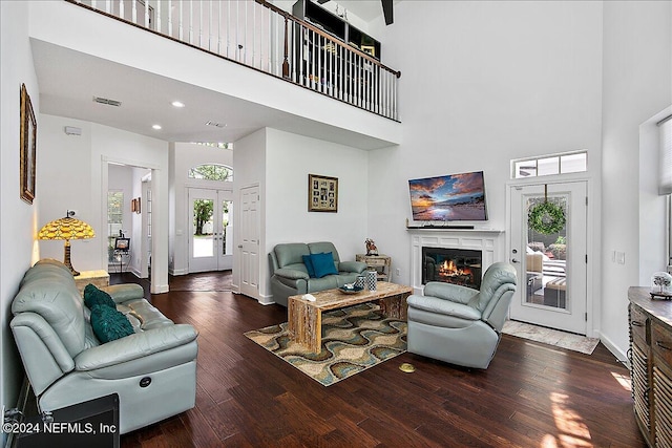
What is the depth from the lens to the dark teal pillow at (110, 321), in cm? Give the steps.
Edge pixels: (90, 324), (132, 324)
True span parallel to the image plane ≈ 29.4 cm
Span in pixels = 132 - 90 = 42 px
Focal length ≈ 330 px
Depth = focal length * true span / span in pixels = 330 * 29.4 / 42 = 231.0 cm
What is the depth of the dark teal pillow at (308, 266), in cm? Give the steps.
Edge pixels: (305, 254), (311, 278)
True span parallel to the image plane ≈ 39.0 cm
Span in pixels = sqrt((311 - 305)^2 + (278 - 254)^2) = 25 px
Depth = focal length * true span / span in pixels = 330 * 39.0 / 25 = 514.8 cm
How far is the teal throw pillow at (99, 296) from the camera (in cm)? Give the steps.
Edge pixels: (84, 303), (115, 303)
True span parallel to the image plane ≈ 28.2 cm
Span in pixels = 115 - 84 = 31 px
Depth = focal length * true span / span in pixels = 330 * 28.2 / 31 = 300.2 cm
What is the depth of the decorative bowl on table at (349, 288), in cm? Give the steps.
Edge pixels: (338, 289), (363, 288)
True span parallel to the image plane ≈ 31.0 cm
Span in pixels = sqrt((363 - 338)^2 + (289 - 288)^2) = 25 px
Depth = focal length * true span / span in pixels = 330 * 31.0 / 25 = 409.2 cm
